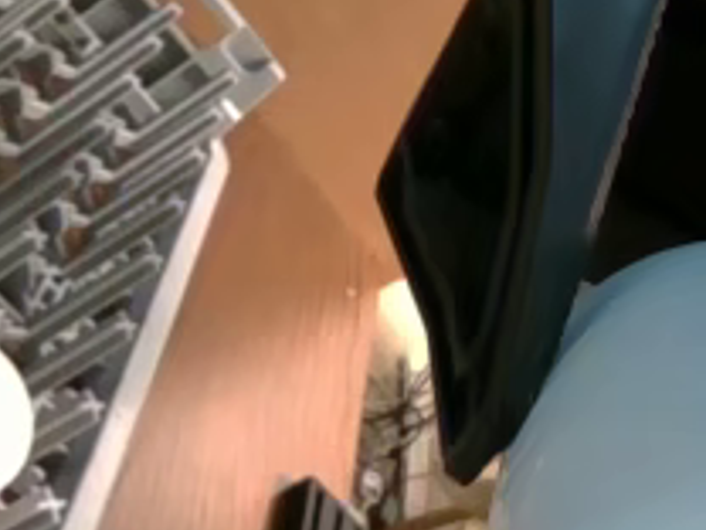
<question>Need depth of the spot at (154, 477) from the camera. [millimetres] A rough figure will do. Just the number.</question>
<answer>601</answer>
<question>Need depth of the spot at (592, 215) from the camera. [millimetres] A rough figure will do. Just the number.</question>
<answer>124</answer>
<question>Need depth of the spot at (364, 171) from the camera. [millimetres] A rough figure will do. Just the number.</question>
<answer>970</answer>
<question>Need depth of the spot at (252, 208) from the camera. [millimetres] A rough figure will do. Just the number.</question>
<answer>865</answer>
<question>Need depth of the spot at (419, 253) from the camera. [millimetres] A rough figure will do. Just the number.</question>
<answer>160</answer>
